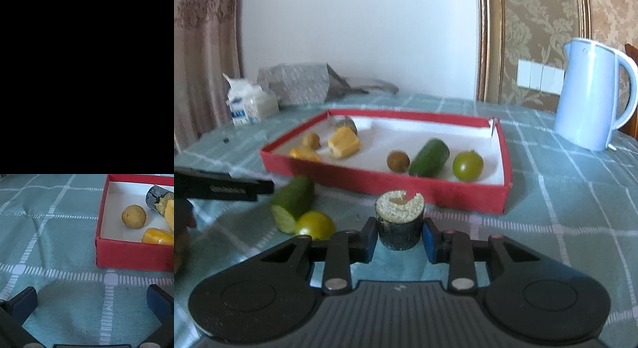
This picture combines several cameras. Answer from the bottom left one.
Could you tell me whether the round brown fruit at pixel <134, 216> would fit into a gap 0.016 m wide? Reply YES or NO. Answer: NO.
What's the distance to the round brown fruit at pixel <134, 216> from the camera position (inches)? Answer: Maybe 8.8 in.
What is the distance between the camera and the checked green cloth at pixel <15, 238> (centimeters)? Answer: Its depth is about 22.8 cm.
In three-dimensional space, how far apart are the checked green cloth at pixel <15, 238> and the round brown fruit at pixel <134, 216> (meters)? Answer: They're about 0.144 m apart.
